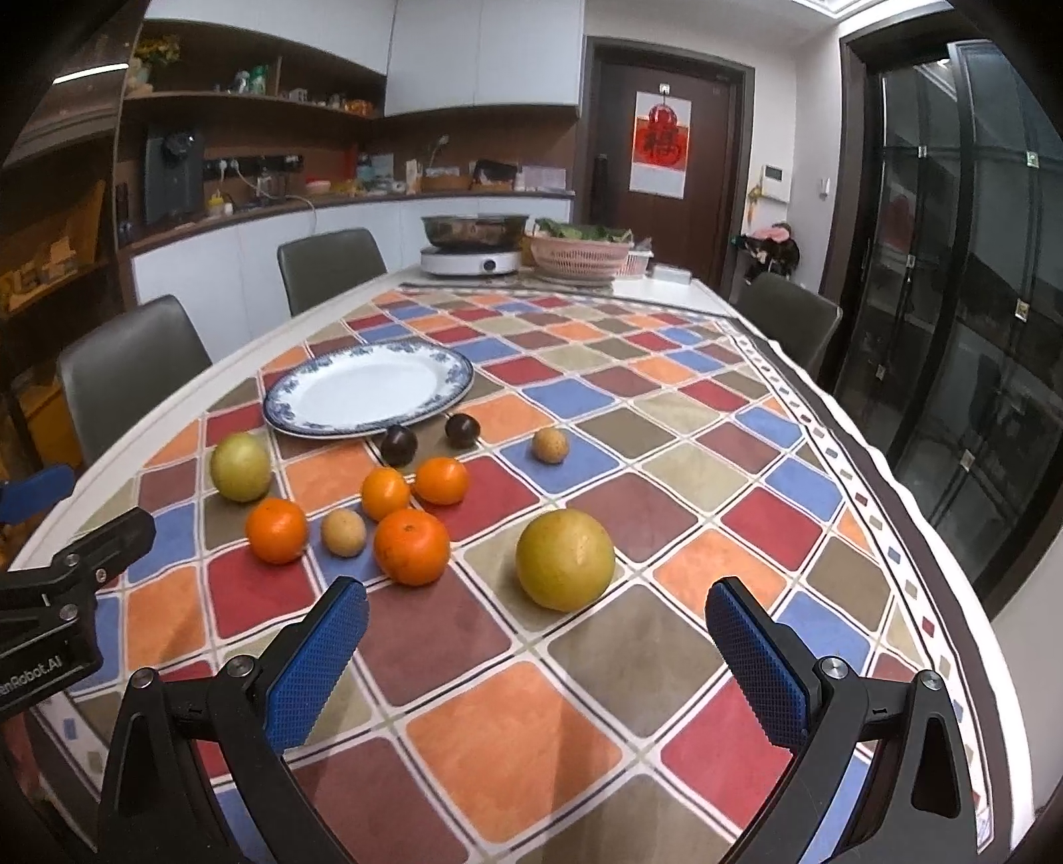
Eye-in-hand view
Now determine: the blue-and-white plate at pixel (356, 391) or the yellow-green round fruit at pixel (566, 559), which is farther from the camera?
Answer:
blue-and-white plate
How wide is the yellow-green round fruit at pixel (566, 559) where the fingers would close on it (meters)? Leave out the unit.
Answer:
0.047
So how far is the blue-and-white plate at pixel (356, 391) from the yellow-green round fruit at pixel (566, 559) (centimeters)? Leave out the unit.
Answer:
30.3
